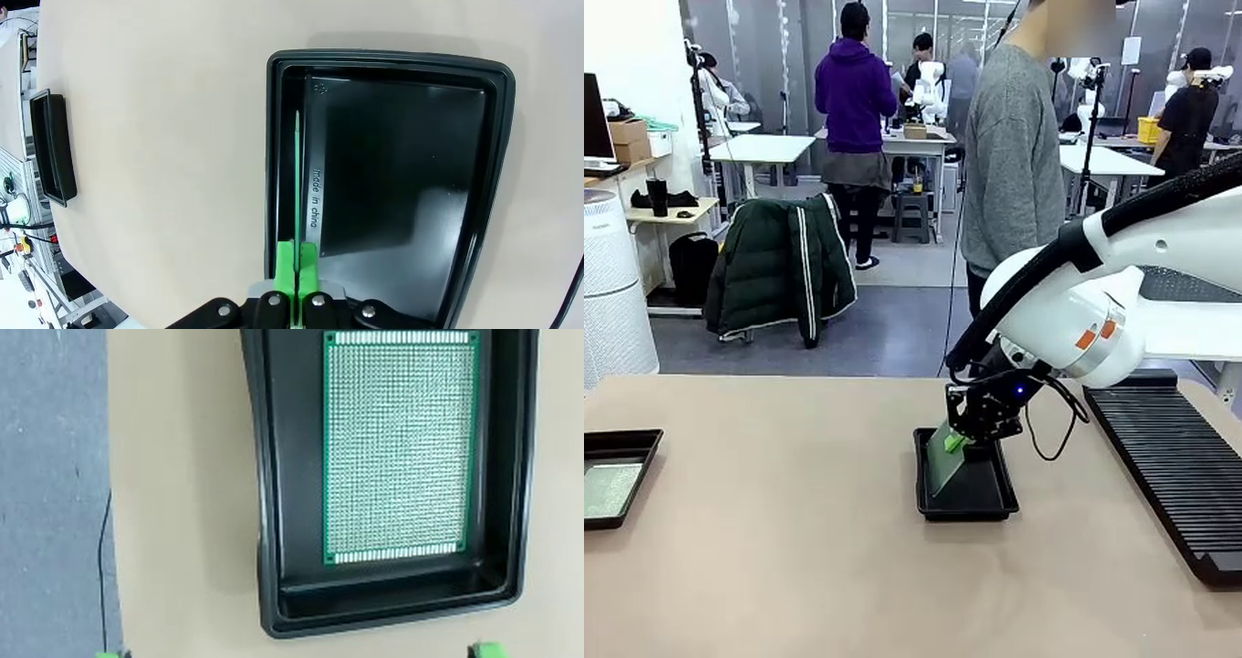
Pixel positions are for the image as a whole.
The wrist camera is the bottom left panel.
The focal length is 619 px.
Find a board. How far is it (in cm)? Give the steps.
Position in the image: (400, 448)
Endpoints: (401, 331), (401, 557)
Apparent span = 557 - 331 = 226 px
Physical span ≈ 11.8 cm
Distance from the camera = focal length · physical span / apparent span = 619 · 11.8 / 226 = 32.3 cm
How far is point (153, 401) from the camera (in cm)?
28.2
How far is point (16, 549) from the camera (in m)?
1.140
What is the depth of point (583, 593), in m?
0.360
